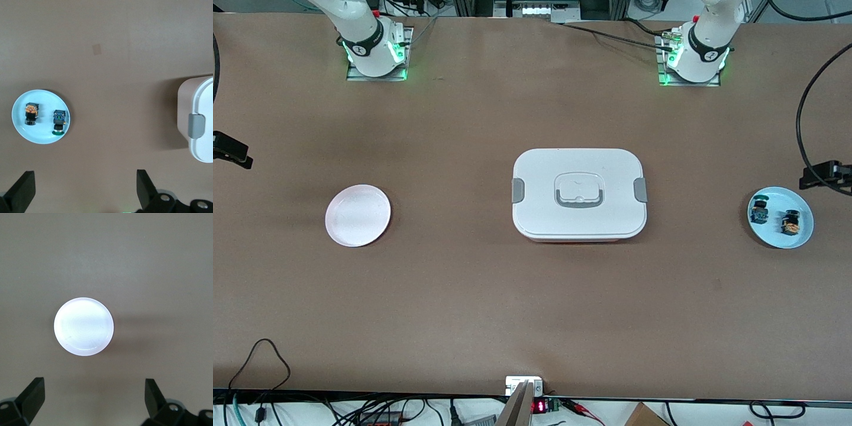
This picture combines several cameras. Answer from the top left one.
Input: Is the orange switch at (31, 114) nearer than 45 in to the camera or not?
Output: Yes.
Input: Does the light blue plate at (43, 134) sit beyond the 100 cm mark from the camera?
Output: No.
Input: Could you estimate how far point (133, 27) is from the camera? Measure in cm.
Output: Point (133, 27) sits 50.3 cm from the camera.
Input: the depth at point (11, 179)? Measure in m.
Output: Point (11, 179) has a depth from the camera of 0.609 m.
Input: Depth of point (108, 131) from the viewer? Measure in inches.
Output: The distance from the camera to point (108, 131) is 23.1 in.
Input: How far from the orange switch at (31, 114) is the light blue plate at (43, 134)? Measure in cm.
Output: Taking depth into account, the light blue plate at (43, 134) and the orange switch at (31, 114) are 8.7 cm apart.
